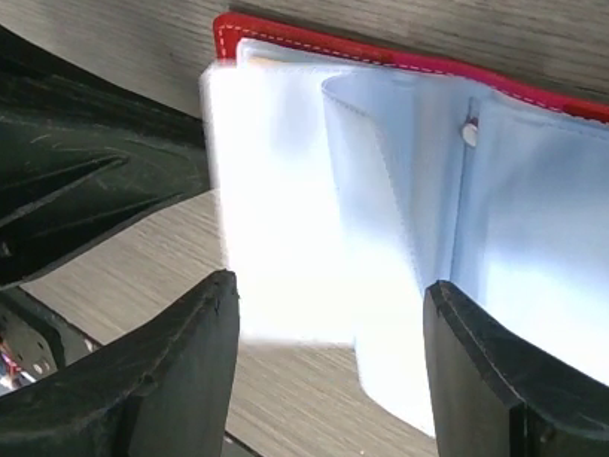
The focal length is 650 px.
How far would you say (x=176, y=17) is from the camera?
20.2 cm

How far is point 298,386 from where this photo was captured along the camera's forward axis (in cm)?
27.5

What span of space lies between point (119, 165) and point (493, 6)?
11.3 centimetres

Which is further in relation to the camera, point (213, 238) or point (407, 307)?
point (213, 238)

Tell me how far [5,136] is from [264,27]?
7.4 cm

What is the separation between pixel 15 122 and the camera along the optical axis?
16.6 cm

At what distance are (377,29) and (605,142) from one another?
0.203 ft

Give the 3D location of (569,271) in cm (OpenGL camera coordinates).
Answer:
(6.1, -1.0, -14.5)

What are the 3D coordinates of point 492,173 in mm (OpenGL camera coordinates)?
(42, 12, -142)

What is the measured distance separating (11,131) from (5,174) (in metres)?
0.016

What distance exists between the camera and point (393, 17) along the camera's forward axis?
0.502 ft

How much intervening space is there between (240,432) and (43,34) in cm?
21.0

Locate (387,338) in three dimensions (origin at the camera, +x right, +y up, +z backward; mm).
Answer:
(22, -29, -169)

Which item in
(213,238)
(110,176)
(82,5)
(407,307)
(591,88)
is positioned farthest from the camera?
(213,238)

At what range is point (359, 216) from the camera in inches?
5.83

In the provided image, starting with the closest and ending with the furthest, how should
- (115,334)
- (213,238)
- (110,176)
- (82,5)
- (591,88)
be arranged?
(591,88)
(110,176)
(82,5)
(213,238)
(115,334)

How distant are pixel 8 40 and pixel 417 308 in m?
0.130

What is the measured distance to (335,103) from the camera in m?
0.135

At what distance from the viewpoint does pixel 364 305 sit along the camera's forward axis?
0.164 meters

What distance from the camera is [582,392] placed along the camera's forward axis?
0.077m

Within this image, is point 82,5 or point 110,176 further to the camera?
point 82,5

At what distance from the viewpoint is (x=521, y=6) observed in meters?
0.133

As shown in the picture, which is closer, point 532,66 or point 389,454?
point 532,66
